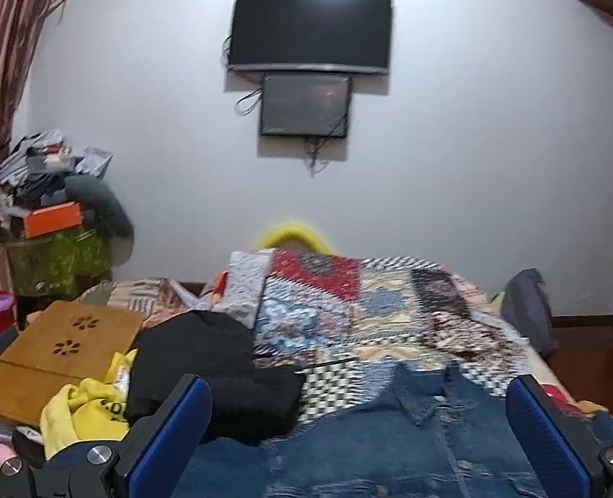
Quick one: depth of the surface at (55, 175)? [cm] 131.4 cm.
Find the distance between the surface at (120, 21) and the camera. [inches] 56.2 in.
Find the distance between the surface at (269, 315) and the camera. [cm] 76.2 cm.
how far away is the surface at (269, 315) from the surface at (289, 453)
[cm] 38.1 cm.
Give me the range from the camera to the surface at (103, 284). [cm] 115.7 cm.
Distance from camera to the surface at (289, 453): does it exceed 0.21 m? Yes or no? Yes.
